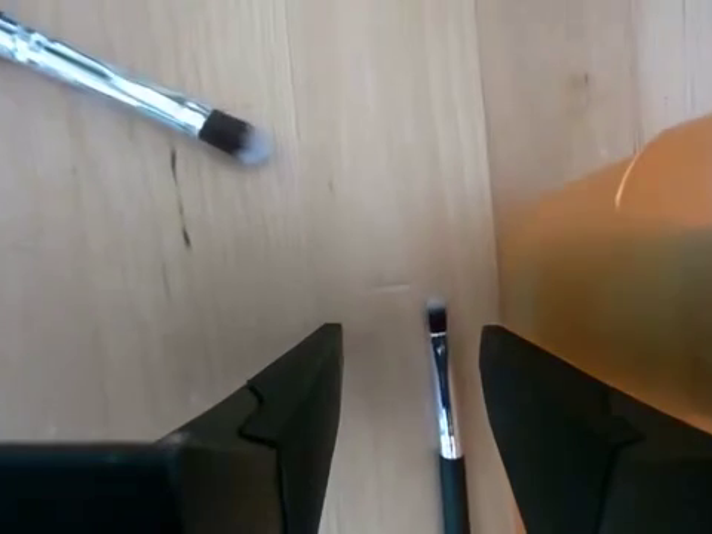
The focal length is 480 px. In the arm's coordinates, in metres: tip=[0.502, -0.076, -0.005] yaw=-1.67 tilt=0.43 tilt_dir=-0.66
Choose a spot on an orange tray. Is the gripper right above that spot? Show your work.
Orange tray: pixel (641, 282)
Spot straight below the gripper: (416, 344)
Error right in the picture: about 0.024 m
Error up in the picture: about 0.015 m
Picture right, in the arm's axes = (cos(yaw), sin(yaw)) = (cos(-1.67), sin(-1.67)) = (-0.099, -0.995)
Picture up, in the arm's axes = (-sin(yaw), cos(yaw)) = (0.995, -0.099)
Move = error right * picture right + error up * picture up = 0.024 * (-0.099, -0.995) + 0.015 * (0.995, -0.099) = (0.013, -0.025) m
Target = tip + move = (0.502, -0.076) + (0.013, -0.025) = (0.515, -0.101) m
Length of the move = sqrt(0.013^2 + (-0.025)^2) = 0.028 m
Lined up (within 0.02 m)? 0.028 >= 0.02, so no
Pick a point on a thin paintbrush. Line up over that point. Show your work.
Thin paintbrush: pixel (444, 423)
Spot straight below the gripper: (416, 344)
Error right in the picture: about 0.008 m
Error up in the picture: about -0.019 m
Picture right, in the arm's axes = (cos(yaw), sin(yaw)) = (cos(-1.67), sin(-1.67)) = (-0.099, -0.995)
Picture up, in the arm's axes = (-sin(yaw), cos(yaw)) = (0.995, -0.099)
Move = error right * picture right + error up * picture up = 0.008 * (-0.099, -0.995) + (-0.019) * (0.995, -0.099) = (-0.020, -0.006) m
Target = tip + move = (0.502, -0.076) + (-0.020, -0.006) = (0.482, -0.082) m
Length of the move = sqrt((-0.020)^2 + (-0.006)^2) = 0.021 m
Lined up before moving (within 0.02 m)? 0.021 >= 0.02, so no
